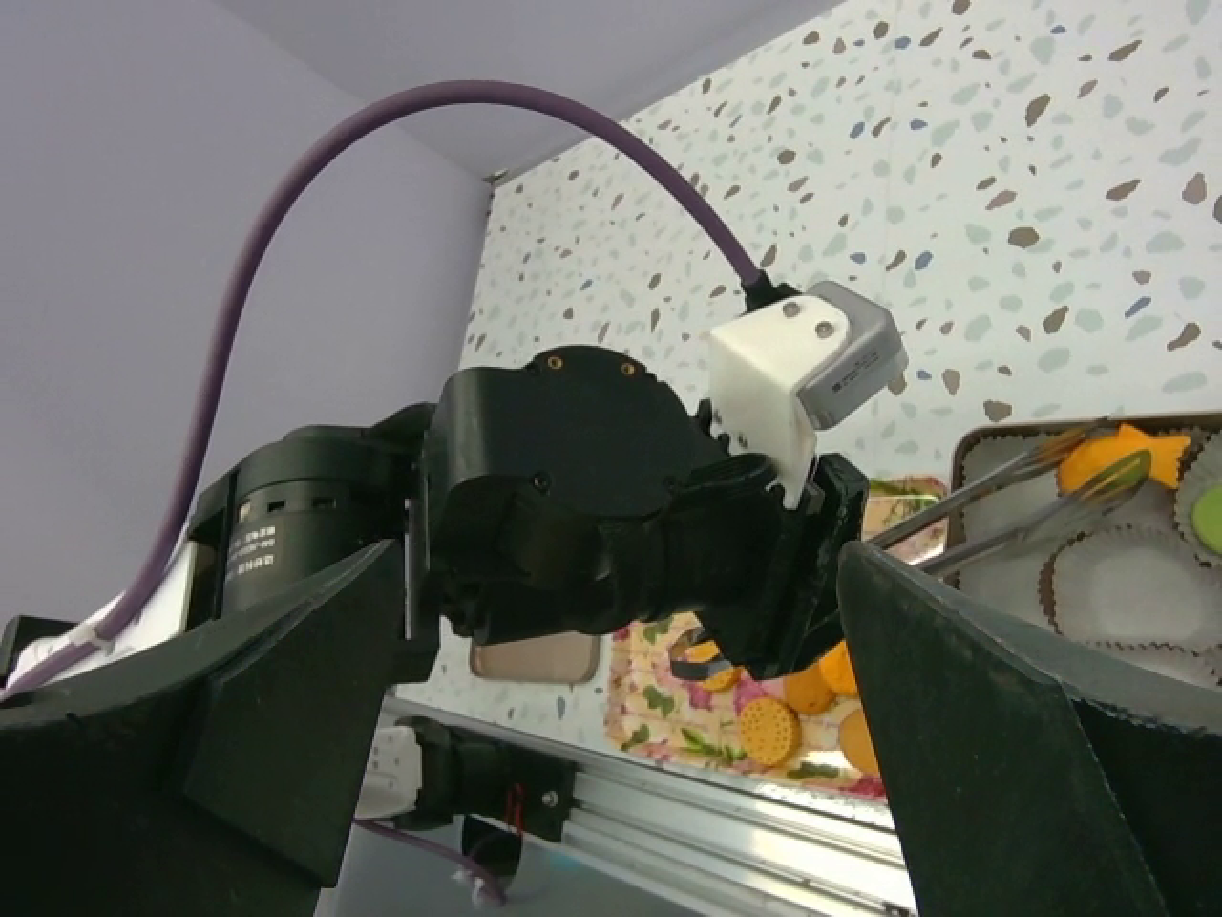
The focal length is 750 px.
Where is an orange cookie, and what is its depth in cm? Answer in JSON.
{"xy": [770, 726], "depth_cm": 53.9}
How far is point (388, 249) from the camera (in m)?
1.01
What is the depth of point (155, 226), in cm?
80.0
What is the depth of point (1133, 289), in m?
0.46
